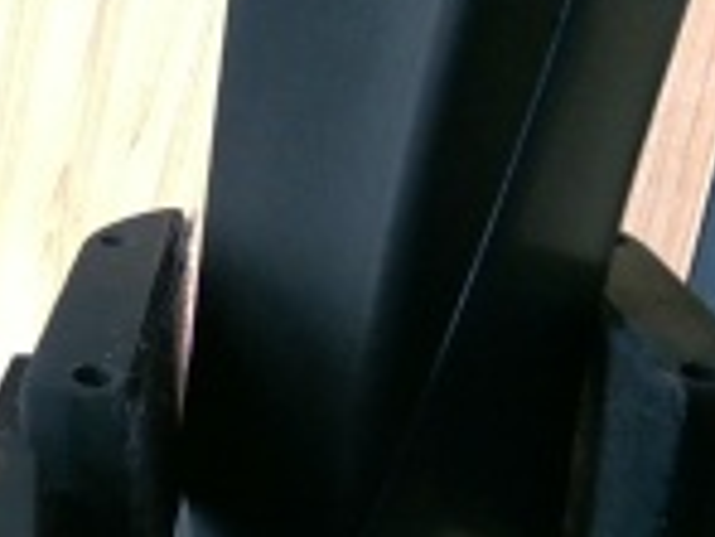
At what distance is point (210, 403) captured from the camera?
3.04 inches

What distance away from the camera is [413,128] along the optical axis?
0.061 m

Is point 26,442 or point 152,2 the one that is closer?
point 26,442

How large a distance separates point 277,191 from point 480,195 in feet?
0.049

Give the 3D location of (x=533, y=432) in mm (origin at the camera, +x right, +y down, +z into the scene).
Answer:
(11, 11, 71)

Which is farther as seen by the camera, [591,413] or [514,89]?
[591,413]

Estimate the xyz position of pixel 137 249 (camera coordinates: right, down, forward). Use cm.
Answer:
(-2.0, -0.2, 9.1)

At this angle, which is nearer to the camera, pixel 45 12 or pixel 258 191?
pixel 258 191

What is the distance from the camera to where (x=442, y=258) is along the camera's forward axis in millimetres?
63

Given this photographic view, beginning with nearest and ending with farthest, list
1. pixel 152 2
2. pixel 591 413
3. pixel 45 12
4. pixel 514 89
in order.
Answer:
pixel 514 89
pixel 591 413
pixel 152 2
pixel 45 12

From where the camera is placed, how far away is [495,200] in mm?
63

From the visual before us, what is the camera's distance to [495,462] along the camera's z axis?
7.0 centimetres

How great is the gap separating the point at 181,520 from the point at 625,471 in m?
0.033

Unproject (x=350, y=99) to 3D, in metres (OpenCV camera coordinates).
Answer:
(-0.001, -0.010, 0.065)

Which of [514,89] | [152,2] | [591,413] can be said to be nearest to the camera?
[514,89]

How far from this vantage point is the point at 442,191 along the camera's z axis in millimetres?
62

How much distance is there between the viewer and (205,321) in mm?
77

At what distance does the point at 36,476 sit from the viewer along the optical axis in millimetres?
68

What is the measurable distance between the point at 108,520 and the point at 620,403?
1.48 inches

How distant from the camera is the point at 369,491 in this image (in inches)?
2.62
